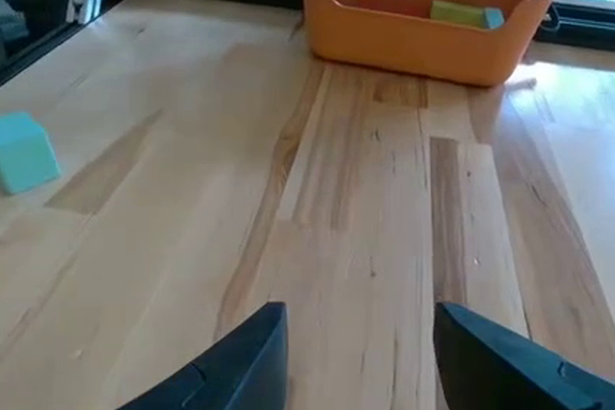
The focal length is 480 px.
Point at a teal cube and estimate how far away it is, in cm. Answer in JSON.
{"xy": [12, 141], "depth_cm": 24.6}
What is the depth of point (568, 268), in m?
0.255
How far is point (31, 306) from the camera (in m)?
0.211
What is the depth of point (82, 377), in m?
0.189
